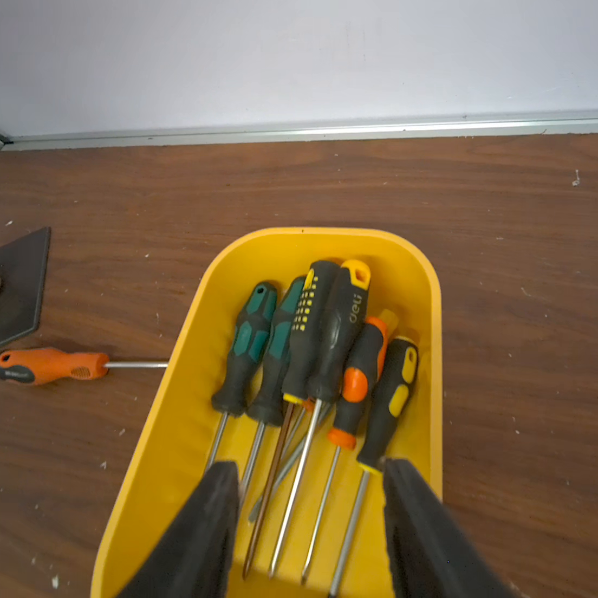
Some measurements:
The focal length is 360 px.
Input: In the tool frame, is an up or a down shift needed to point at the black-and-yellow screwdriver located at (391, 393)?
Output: down
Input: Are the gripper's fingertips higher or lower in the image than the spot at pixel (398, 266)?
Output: lower
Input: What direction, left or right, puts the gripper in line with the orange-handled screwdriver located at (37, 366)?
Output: left
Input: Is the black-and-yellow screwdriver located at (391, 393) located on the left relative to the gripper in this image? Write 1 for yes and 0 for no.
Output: 0
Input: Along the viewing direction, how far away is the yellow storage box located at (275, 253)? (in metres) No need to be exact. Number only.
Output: 0.28
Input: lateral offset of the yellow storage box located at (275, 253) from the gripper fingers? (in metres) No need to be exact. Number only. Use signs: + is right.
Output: -0.02
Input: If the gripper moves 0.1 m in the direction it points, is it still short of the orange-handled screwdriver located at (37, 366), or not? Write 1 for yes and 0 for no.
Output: 1
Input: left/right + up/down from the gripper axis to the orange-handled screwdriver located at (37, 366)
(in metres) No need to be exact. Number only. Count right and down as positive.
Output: (-0.23, 0.12)
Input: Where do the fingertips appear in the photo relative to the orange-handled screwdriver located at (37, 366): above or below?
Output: below
